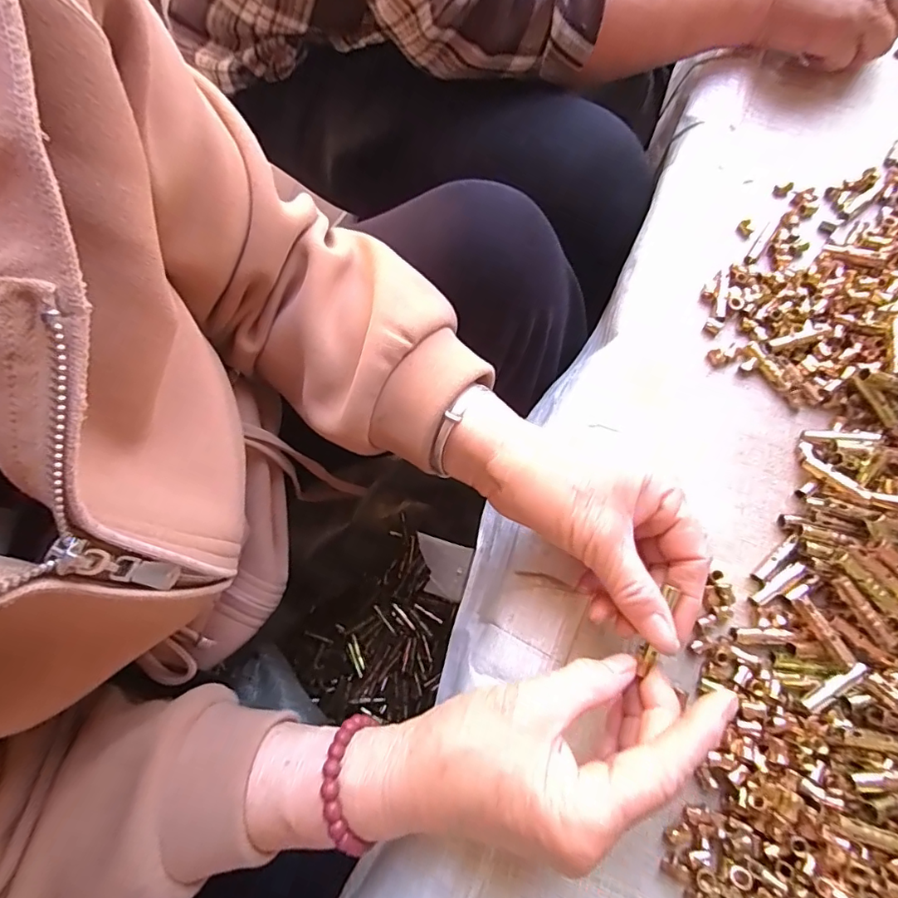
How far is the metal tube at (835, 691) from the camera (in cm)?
27.2
